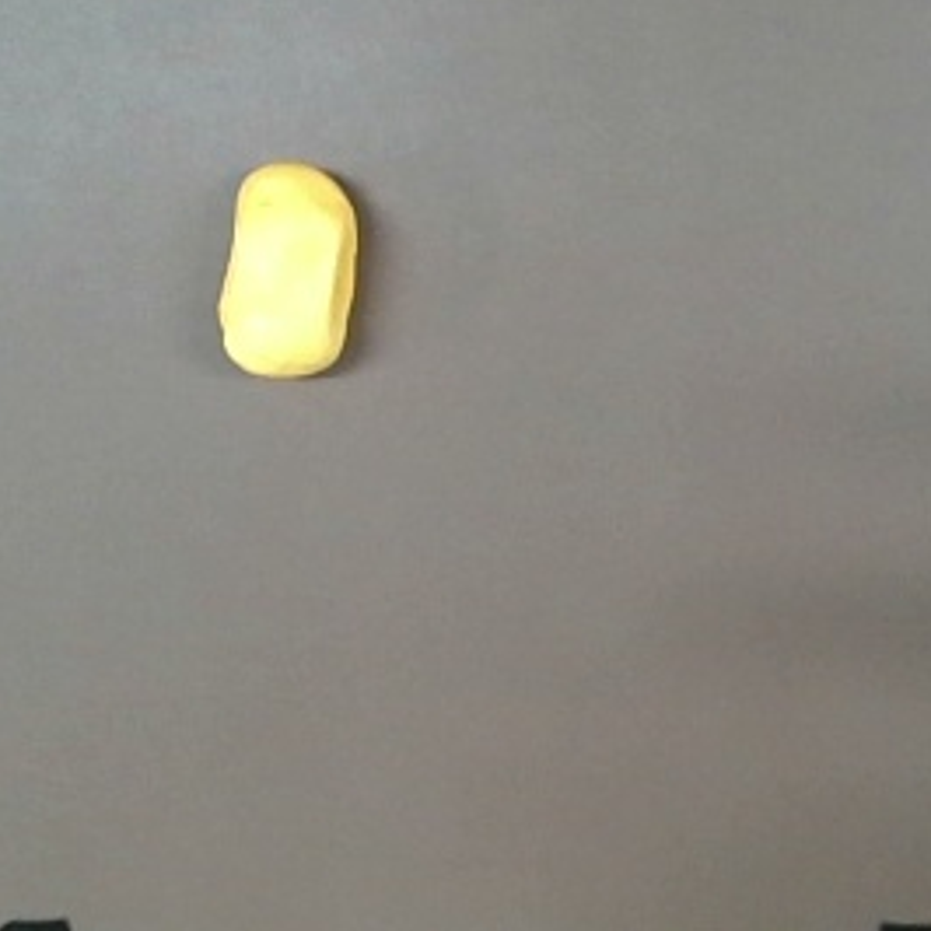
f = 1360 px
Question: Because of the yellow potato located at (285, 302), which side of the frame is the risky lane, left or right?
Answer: left

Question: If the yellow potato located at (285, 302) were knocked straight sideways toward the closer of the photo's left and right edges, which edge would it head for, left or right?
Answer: left

